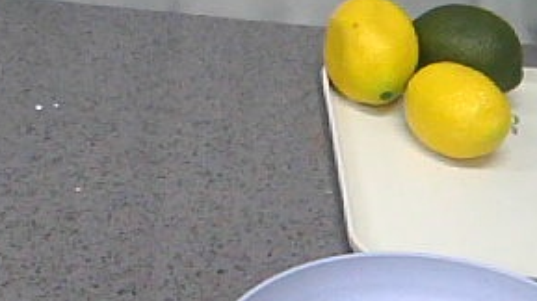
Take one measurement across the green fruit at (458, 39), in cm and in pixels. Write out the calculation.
Real size: about 7.6 cm
Edges: (415, 28), (521, 56)
Size in pixels = sqrt((521 - 415)^2 + (56 - 28)^2) = 110 px
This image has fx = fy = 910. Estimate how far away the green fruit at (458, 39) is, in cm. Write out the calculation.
Distance = focal length * real size / size in pixels = 910 * 7.6 / 110 = 62.9 cm
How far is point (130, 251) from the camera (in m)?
0.51
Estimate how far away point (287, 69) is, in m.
0.71
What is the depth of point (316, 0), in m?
0.77
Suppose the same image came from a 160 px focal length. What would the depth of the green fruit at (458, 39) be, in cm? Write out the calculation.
Distance = focal length * real size / size in pixels = 160 * 7.6 / 110 = 11.1 cm
